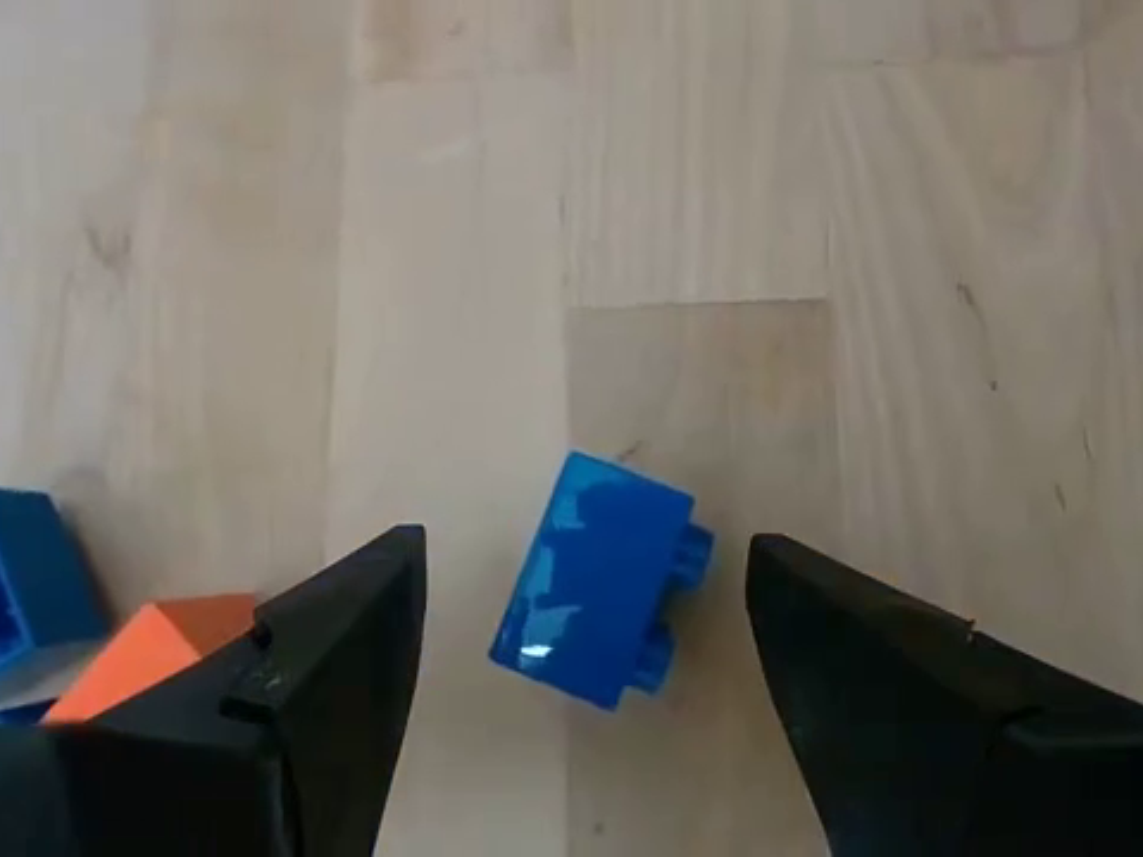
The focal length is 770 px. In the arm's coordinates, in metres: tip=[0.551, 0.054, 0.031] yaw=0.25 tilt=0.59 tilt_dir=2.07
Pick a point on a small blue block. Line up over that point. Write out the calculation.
Small blue block: at (591, 584)
Going straight down, the gripper lands at: (598, 570)
Offset right in the image ≈ -0.001 m
Offset up in the image ≈ -0.002 m
Image right, in the arm's axes = (cos(yaw), sin(yaw)) = (cos(0.25), sin(0.25)) = (0.969, 0.247)
Image up, in the arm's axes = (-sin(yaw), cos(yaw)) = (-0.247, 0.969)
Move = offset right × image right + offset up × image up = -0.001 × (0.969, 0.247) + (-0.002) × (-0.247, 0.969) = (0.000, -0.002) m
Goal = tip + move = (0.551, 0.054) + (0.000, -0.002) = (0.551, 0.052) m
Length of the move = √(0.000² + (-0.002)²) = 0.002 m
Lined up before moving (within 0.02 m)? 0.002 < 0.02, so yes
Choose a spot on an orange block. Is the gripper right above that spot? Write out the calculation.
Orange block: at (167, 648)
Going straight down, the gripper lands at: (598, 570)
Offset right in the image ≈ -0.065 m
Offset up in the image ≈ -0.011 m
Image right, in the arm's axes = (cos(yaw), sin(yaw)) = (cos(0.25), sin(0.25)) = (0.969, 0.247)
Image up, in the arm's axes = (-sin(yaw), cos(yaw)) = (-0.247, 0.969)
Move = offset right × image right + offset up × image up = -0.065 × (0.969, 0.247) + (-0.011) × (-0.247, 0.969) = (-0.060, -0.027) m
Goal = tip + move = (0.551, 0.054) + (-0.060, -0.027) = (0.491, 0.027) m
Length of the move = √((-0.060)² + (-0.027)²) = 0.066 m
Lined up (within 0.02 m)? 0.066 ≥ 0.02, so no
